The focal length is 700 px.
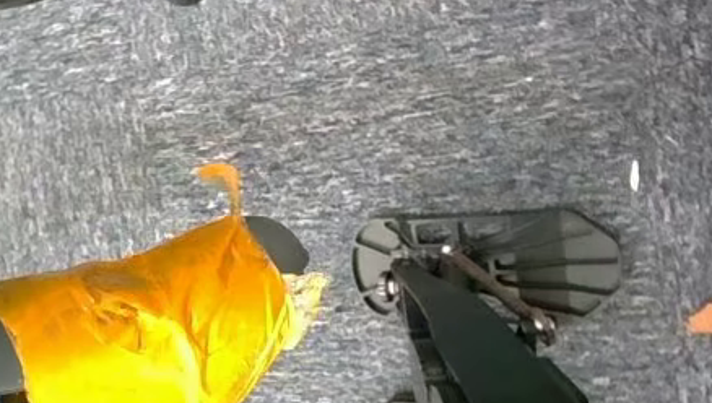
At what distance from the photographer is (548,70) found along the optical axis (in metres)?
0.621

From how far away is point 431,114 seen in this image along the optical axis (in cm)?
66.4

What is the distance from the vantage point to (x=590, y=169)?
0.627 m

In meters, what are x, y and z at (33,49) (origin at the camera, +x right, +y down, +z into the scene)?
(-0.402, -0.188, 0.826)

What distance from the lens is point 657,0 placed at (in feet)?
1.906

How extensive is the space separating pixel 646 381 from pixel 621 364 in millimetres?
23

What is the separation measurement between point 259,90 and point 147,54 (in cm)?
15.0

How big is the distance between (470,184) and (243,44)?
274mm

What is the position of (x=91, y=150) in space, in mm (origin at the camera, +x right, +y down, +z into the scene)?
(-321, -62, 822)

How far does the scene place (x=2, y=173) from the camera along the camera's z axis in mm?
883

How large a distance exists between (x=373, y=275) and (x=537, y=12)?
293 millimetres

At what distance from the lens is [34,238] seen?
88.2cm

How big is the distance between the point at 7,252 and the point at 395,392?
0.544m

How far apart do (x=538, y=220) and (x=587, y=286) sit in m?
0.070

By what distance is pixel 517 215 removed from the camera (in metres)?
0.651

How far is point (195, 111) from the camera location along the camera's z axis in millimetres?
757

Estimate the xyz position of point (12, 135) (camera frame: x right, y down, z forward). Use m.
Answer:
(-0.445, -0.084, 0.865)

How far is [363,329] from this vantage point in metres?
0.738

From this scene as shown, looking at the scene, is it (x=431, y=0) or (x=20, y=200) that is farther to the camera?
(x=20, y=200)

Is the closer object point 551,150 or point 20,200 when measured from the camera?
point 551,150
